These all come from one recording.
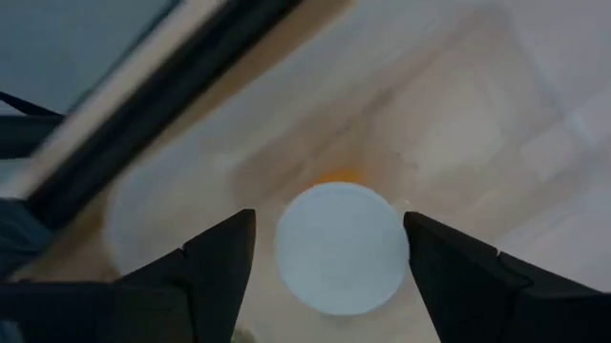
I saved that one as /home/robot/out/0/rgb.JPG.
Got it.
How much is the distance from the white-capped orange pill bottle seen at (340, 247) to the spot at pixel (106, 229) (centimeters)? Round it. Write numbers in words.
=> fifteen centimetres
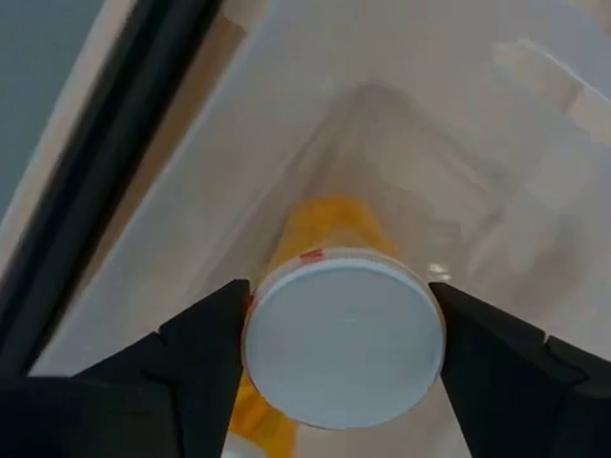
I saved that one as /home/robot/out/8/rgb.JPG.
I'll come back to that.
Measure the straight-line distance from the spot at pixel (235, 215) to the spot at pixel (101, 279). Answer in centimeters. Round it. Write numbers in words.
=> six centimetres
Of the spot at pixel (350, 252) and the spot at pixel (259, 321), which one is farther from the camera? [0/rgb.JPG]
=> the spot at pixel (259, 321)
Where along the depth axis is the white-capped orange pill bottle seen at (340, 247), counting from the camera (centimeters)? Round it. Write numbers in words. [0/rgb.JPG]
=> ten centimetres
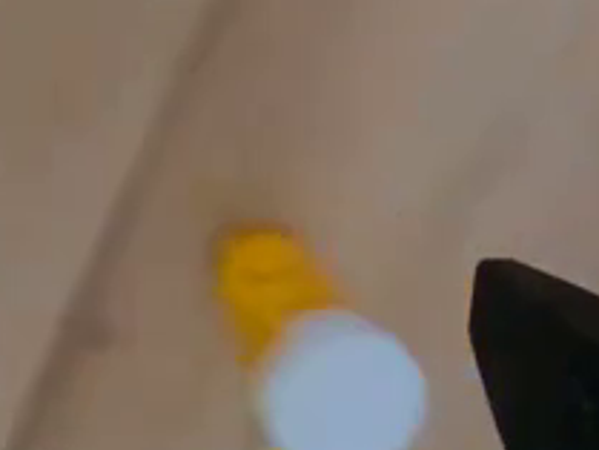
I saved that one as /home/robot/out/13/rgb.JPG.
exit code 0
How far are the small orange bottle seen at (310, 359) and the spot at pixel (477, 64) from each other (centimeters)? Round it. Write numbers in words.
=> nine centimetres
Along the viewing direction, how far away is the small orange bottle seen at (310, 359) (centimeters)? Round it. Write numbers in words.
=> fifteen centimetres
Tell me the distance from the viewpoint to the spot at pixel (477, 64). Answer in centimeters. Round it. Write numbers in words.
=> twenty-one centimetres
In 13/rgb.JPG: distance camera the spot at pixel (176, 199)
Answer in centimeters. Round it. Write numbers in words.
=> twenty centimetres
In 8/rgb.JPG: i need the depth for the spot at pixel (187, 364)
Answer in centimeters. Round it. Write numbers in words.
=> six centimetres
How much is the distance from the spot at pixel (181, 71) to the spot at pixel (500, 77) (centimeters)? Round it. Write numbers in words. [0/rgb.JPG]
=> sixteen centimetres
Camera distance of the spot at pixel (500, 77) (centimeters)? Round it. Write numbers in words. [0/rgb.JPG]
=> sixteen centimetres
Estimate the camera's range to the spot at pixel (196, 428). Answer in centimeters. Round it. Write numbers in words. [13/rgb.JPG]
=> twenty-two centimetres
